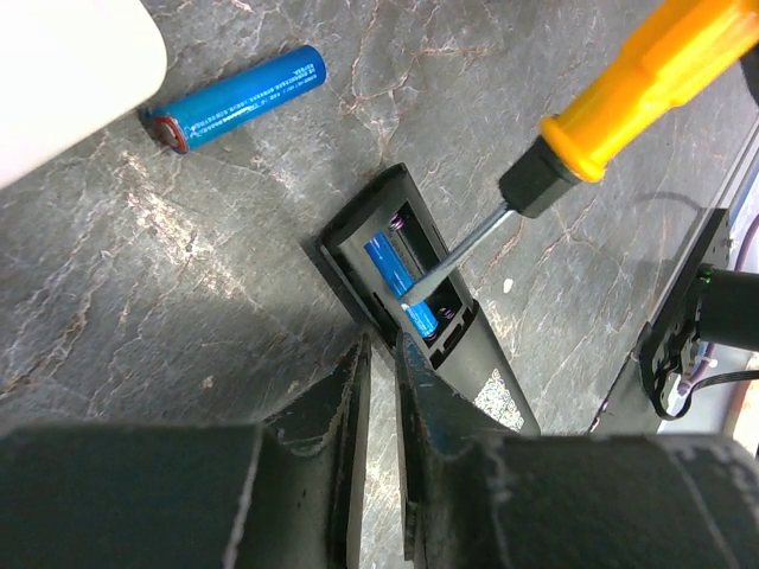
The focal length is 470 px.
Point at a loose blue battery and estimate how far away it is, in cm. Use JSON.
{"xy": [236, 94], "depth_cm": 10.3}
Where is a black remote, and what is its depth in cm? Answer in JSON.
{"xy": [474, 368], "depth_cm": 17.5}
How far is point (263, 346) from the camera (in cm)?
12.8
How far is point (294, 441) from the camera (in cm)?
7.0
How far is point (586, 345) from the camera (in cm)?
27.8
